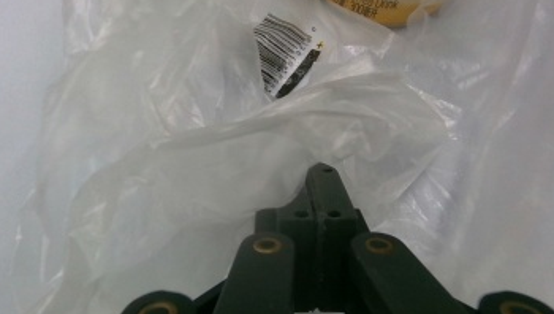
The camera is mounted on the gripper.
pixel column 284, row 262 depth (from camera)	6.6 cm
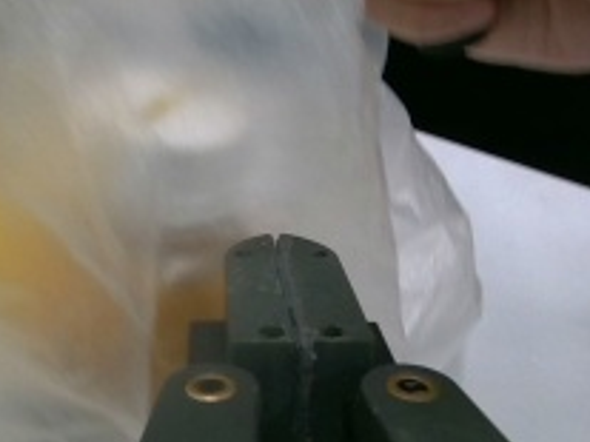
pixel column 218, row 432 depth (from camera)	6.3 cm
